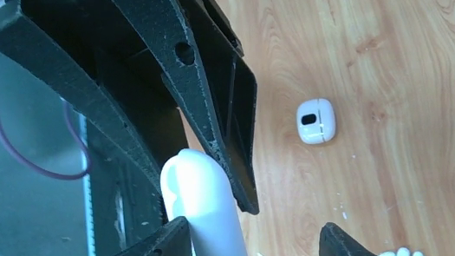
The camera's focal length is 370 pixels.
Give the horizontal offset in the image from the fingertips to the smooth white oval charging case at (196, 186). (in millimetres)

Estimate: 25 mm to the left.

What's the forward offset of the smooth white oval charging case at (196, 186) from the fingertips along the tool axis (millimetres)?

About 17 mm.

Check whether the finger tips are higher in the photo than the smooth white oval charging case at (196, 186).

No.

